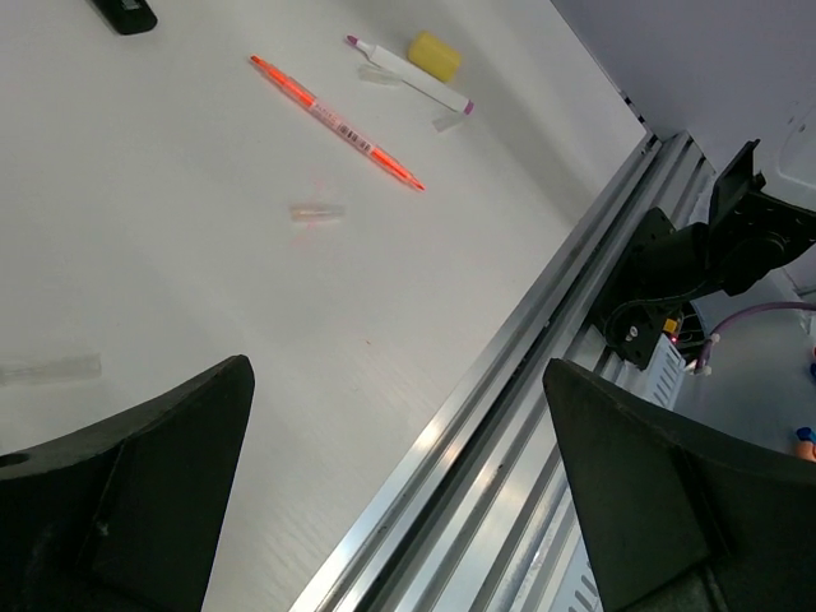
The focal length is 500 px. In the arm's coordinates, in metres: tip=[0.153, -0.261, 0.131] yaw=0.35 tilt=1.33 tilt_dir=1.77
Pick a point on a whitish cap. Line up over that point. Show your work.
Whitish cap: at (316, 214)
Going straight down, the gripper lands at: (273, 435)
Gap right in the picture ≈ 0.009 m
Gap up in the picture ≈ 0.132 m
Picture right, in the arm's axes = (cos(yaw), sin(yaw)) = (cos(0.35), sin(0.35)) = (0.939, 0.343)
Picture up, in the arm's axes = (-sin(yaw), cos(yaw)) = (-0.343, 0.939)
Move = gap right * picture right + gap up * picture up = 0.009 * (0.939, 0.343) + 0.132 * (-0.343, 0.939) = (-0.037, 0.127) m
Goal = tip + move = (0.153, -0.261) + (-0.037, 0.127) = (0.116, -0.134) m
Length of the move = sqrt((-0.037)^2 + 0.127^2) = 0.132 m
Lined up to begin with (within 0.02 m)? 0.132 >= 0.02, so no
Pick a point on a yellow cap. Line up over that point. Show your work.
Yellow cap: at (436, 55)
Going straight down, the gripper lands at: (273, 435)
Gap right in the picture ≈ 0.086 m
Gap up in the picture ≈ 0.302 m
Picture right, in the arm's axes = (cos(yaw), sin(yaw)) = (cos(0.35), sin(0.35)) = (0.939, 0.343)
Picture up, in the arm's axes = (-sin(yaw), cos(yaw)) = (-0.343, 0.939)
Move = gap right * picture right + gap up * picture up = 0.086 * (0.939, 0.343) + 0.302 * (-0.343, 0.939) = (-0.023, 0.313) m
Goal = tip + move = (0.153, -0.261) + (-0.023, 0.313) = (0.130, 0.052) m
Length of the move = sqrt((-0.023)^2 + 0.313^2) = 0.314 m
Lined up to begin with (within 0.02 m)? 0.314 >= 0.02, so no
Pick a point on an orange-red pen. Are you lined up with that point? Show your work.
Orange-red pen: at (337, 124)
Going straight down, the gripper lands at: (273, 435)
Gap right in the picture ≈ 0.014 m
Gap up in the picture ≈ 0.202 m
Picture right, in the arm's axes = (cos(yaw), sin(yaw)) = (cos(0.35), sin(0.35)) = (0.939, 0.343)
Picture up, in the arm's axes = (-sin(yaw), cos(yaw)) = (-0.343, 0.939)
Move = gap right * picture right + gap up * picture up = 0.014 * (0.939, 0.343) + 0.202 * (-0.343, 0.939) = (-0.056, 0.194) m
Goal = tip + move = (0.153, -0.261) + (-0.056, 0.194) = (0.097, -0.067) m
Length of the move = sqrt((-0.056)^2 + 0.194^2) = 0.202 m
Lined up (within 0.02 m)? 0.202 >= 0.02, so no
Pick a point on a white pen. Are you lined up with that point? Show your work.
White pen: at (408, 74)
Going straight down, the gripper lands at: (273, 435)
Gap right in the picture ≈ 0.066 m
Gap up in the picture ≈ 0.278 m
Picture right, in the arm's axes = (cos(yaw), sin(yaw)) = (cos(0.35), sin(0.35)) = (0.939, 0.343)
Picture up, in the arm's axes = (-sin(yaw), cos(yaw)) = (-0.343, 0.939)
Move = gap right * picture right + gap up * picture up = 0.066 * (0.939, 0.343) + 0.278 * (-0.343, 0.939) = (-0.033, 0.284) m
Goal = tip + move = (0.153, -0.261) + (-0.033, 0.284) = (0.120, 0.023) m
Length of the move = sqrt((-0.033)^2 + 0.284^2) = 0.286 m
Lined up (within 0.02 m)? 0.286 >= 0.02, so no
